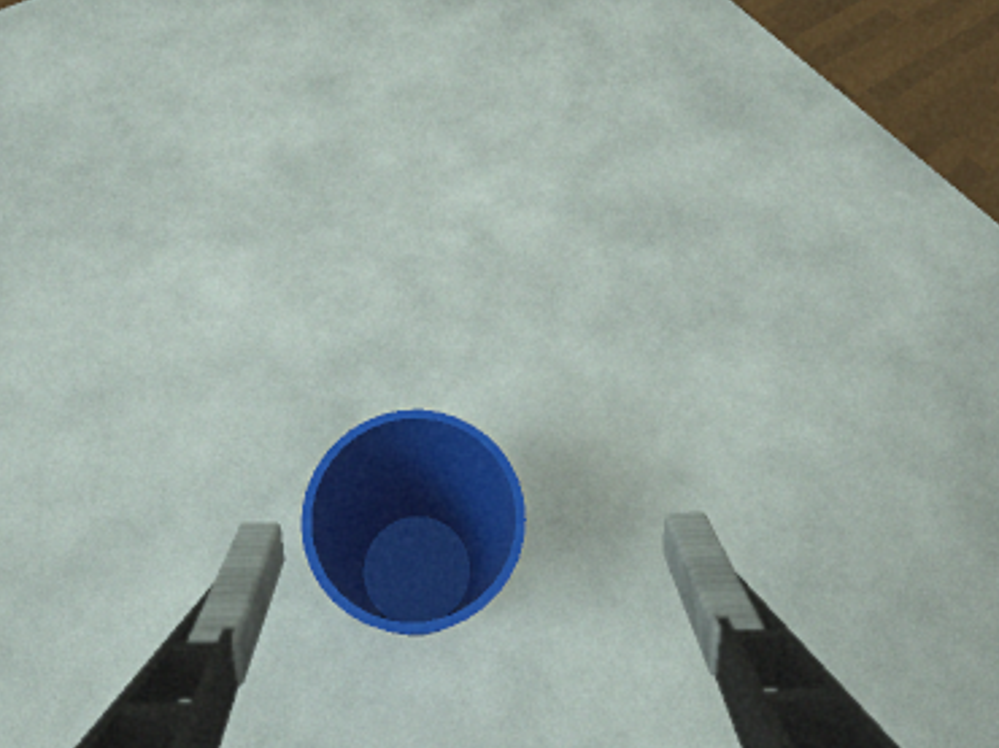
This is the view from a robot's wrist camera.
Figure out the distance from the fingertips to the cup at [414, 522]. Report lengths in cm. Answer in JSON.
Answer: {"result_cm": 19.5}
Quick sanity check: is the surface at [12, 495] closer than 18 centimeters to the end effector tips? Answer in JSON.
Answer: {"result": false}
